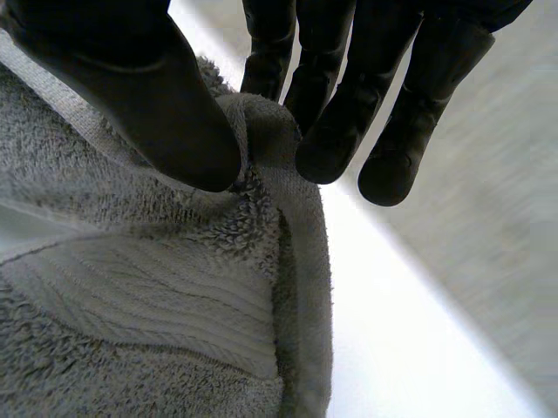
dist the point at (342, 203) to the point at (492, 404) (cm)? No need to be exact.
approx. 32 cm
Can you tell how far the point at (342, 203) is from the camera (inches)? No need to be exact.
approx. 20 in
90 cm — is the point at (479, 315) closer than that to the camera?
yes
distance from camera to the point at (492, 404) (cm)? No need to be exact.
approx. 43 cm
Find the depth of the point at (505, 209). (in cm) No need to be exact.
approx. 52 cm
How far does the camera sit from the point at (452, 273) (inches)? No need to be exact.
approx. 23 in
